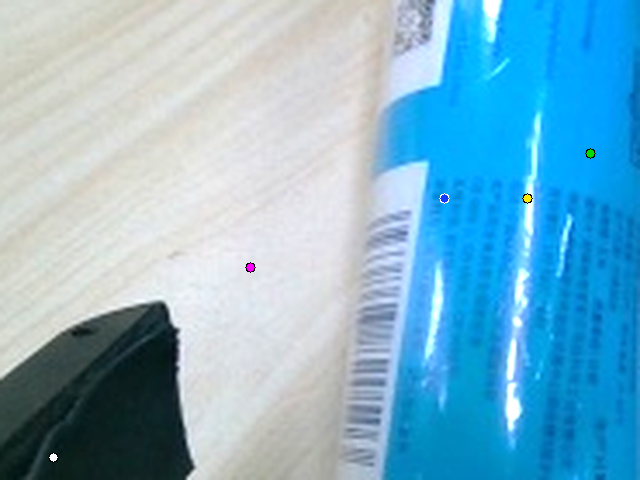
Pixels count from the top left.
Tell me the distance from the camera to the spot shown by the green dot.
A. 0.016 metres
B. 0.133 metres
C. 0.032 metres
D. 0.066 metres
B
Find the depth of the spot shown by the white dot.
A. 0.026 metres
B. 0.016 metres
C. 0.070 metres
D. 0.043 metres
C
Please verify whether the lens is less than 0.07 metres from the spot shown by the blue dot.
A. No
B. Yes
A
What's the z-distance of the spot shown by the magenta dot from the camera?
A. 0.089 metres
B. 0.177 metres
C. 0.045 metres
B
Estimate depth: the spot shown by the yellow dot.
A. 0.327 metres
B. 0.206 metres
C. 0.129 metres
C
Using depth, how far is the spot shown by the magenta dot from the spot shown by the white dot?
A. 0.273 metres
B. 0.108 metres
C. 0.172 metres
B
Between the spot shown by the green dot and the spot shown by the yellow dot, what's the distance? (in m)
0.016 metres.
